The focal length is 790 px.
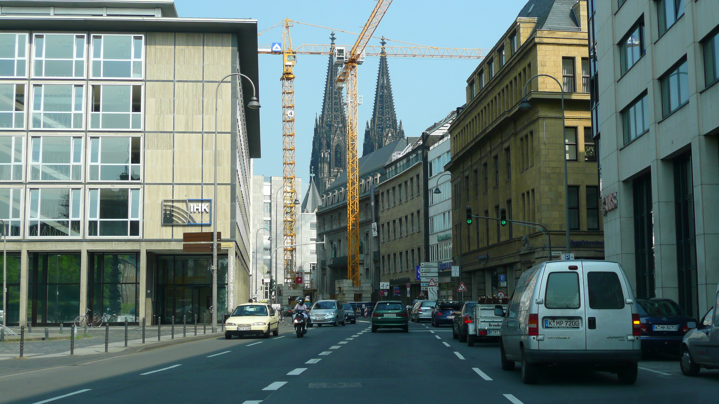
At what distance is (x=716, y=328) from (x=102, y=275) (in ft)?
125

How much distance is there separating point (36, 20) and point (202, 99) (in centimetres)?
983

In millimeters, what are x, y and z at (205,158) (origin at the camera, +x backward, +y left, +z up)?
(-44156, 8613, 2430)

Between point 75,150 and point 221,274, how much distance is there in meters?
11.3

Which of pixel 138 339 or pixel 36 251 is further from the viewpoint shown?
pixel 36 251

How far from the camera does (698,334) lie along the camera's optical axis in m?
13.8

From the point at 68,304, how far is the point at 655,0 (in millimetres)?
34179

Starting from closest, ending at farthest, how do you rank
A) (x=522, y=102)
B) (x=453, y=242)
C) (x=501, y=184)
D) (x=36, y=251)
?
1. (x=522, y=102)
2. (x=36, y=251)
3. (x=501, y=184)
4. (x=453, y=242)

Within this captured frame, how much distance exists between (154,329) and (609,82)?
24943 mm

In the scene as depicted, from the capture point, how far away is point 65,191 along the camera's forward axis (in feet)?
143

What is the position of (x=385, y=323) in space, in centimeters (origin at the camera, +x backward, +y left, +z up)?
(-3519, -114, -543)

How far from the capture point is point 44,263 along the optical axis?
147 feet

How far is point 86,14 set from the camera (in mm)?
48562

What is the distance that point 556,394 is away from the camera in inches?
432

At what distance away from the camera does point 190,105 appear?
146ft

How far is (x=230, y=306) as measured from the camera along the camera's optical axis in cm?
4462

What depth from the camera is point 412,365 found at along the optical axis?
16.3m

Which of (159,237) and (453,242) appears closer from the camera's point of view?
(159,237)

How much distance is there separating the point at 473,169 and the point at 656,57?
36359 millimetres

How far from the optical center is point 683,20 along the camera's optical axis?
25.6m

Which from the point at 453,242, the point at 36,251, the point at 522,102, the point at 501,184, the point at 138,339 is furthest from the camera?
the point at 453,242

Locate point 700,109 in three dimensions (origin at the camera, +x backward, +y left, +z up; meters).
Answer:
(-24.20, -10.50, 2.83)

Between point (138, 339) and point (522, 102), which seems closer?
point (138, 339)
